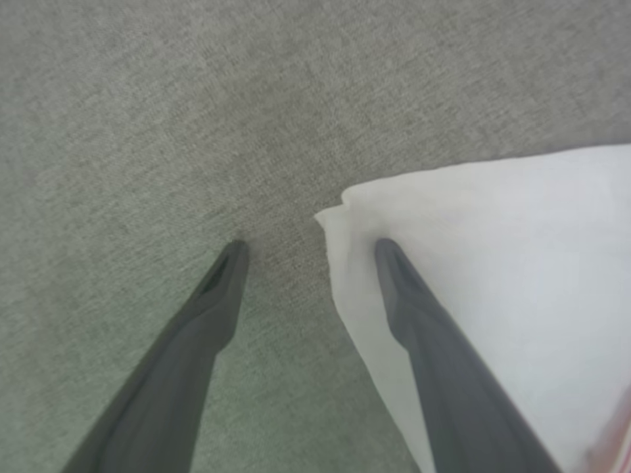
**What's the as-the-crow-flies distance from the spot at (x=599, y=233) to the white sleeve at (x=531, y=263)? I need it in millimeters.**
It's about 26mm.

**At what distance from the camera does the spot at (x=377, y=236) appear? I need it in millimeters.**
Around 104mm.

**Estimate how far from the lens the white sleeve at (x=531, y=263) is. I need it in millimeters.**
103mm from the camera.

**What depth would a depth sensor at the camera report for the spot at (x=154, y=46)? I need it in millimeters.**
About 106mm.

